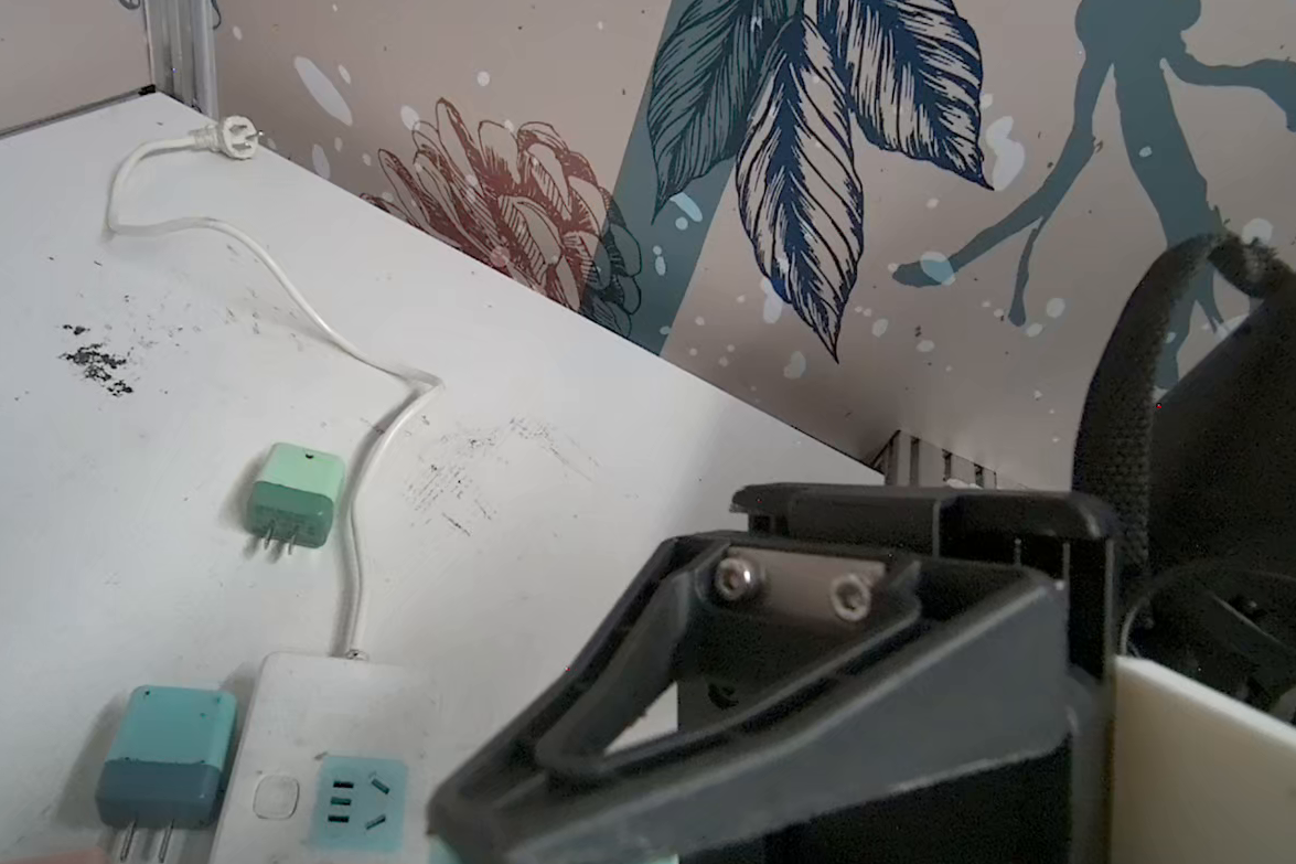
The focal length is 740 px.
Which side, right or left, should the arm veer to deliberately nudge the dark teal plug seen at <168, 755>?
left
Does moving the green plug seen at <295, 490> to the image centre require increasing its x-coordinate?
yes
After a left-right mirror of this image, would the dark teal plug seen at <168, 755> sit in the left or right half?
right
